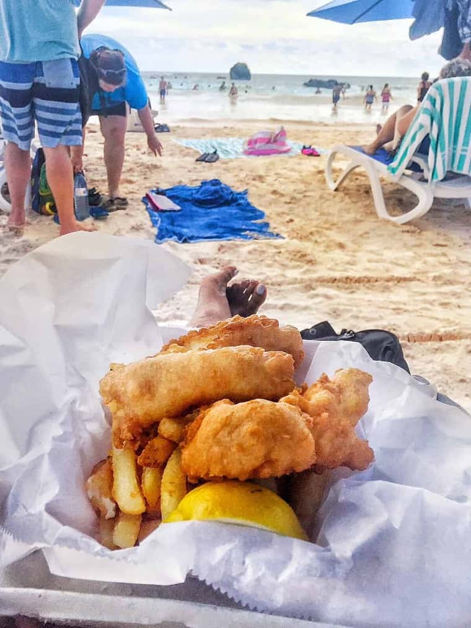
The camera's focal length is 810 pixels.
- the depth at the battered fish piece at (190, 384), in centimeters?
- 47.3 centimeters
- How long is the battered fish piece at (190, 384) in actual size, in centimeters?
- 11.3 centimeters
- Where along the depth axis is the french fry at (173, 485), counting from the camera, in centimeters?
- 45.1 centimeters
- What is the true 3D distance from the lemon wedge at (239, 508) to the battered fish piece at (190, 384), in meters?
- 0.083 meters
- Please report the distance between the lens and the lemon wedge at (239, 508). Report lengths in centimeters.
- 42.5 centimeters
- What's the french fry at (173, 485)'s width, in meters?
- 0.014 meters
